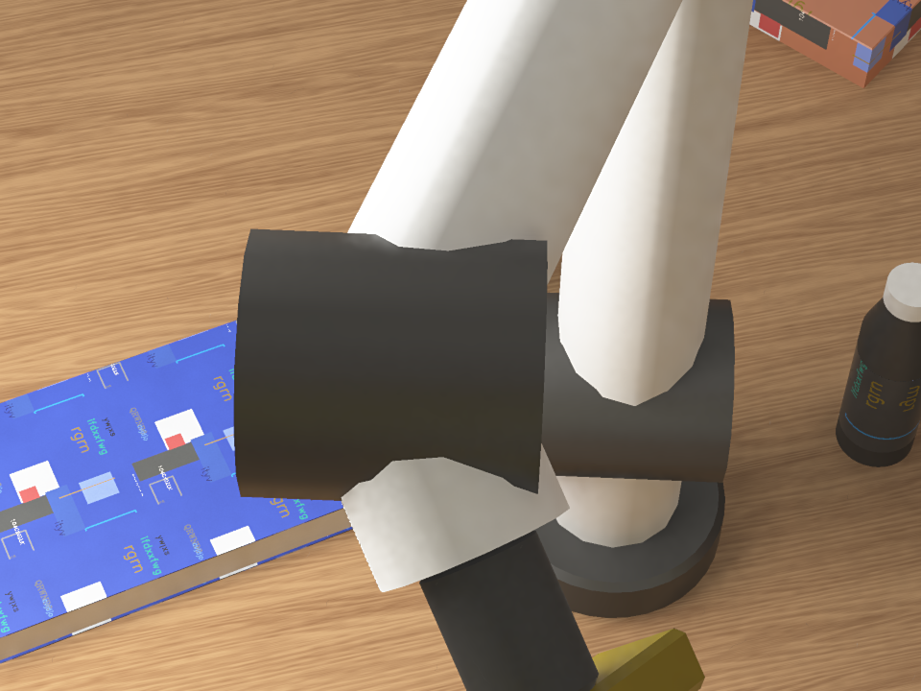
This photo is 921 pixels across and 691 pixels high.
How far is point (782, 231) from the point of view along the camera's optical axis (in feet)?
4.826

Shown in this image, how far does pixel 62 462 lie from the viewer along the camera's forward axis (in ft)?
4.366

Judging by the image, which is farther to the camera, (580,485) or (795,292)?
(795,292)

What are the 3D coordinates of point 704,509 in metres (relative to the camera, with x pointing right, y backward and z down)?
(0.134, -1.308, 0.089)

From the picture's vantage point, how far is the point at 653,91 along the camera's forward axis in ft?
3.378

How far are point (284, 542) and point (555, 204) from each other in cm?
51.5

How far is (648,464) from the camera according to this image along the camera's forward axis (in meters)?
1.208

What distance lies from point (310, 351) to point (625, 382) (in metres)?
0.401

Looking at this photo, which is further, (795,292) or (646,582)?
(795,292)

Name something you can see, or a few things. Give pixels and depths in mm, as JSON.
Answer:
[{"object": "bottle", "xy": [885, 376], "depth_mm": 1301}]

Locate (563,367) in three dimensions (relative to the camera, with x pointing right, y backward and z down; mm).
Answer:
(51, -1190, 11)

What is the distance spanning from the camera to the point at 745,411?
1390mm

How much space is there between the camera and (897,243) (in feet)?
4.813

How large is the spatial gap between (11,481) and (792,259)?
48.8 cm

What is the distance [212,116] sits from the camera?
1.520 meters

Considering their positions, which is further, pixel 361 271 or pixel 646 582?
pixel 646 582

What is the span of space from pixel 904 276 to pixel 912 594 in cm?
18.1

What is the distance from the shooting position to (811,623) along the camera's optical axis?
130.7 cm
